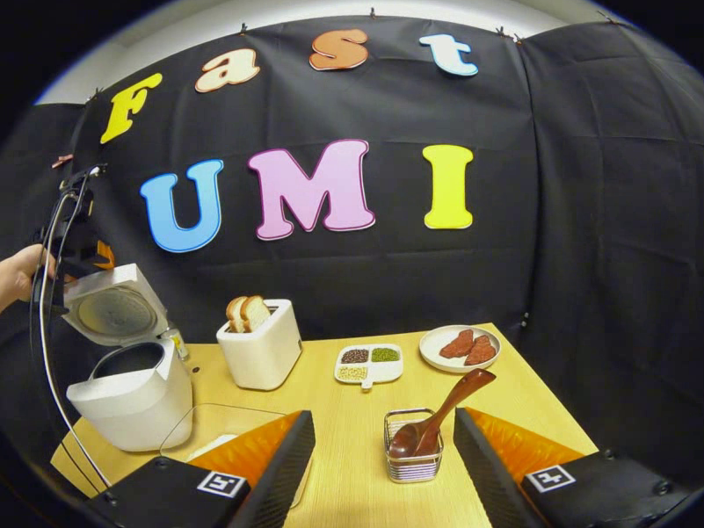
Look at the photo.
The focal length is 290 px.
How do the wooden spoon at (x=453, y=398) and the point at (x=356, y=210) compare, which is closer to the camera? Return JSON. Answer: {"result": "wooden spoon at (x=453, y=398)"}
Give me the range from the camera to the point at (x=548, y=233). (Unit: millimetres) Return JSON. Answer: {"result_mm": 805}
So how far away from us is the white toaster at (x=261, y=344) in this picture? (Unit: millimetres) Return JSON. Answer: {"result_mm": 534}
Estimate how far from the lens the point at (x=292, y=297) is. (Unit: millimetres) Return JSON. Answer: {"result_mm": 858}
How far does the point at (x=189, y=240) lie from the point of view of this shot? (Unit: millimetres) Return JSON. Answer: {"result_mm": 785}
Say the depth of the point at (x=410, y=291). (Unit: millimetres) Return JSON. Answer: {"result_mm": 870}
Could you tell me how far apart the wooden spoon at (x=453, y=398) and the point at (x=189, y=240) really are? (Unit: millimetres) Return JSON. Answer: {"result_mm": 856}
